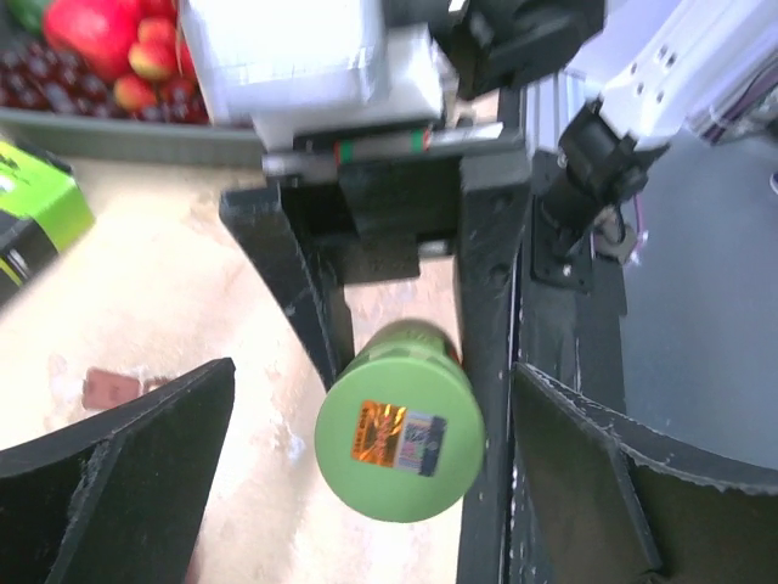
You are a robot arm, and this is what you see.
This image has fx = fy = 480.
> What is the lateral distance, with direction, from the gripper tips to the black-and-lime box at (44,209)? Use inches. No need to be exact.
10 in left.
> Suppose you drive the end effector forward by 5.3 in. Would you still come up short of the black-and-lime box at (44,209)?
Yes.
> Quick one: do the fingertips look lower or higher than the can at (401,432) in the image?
Higher.
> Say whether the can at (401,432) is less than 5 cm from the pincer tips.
Yes.
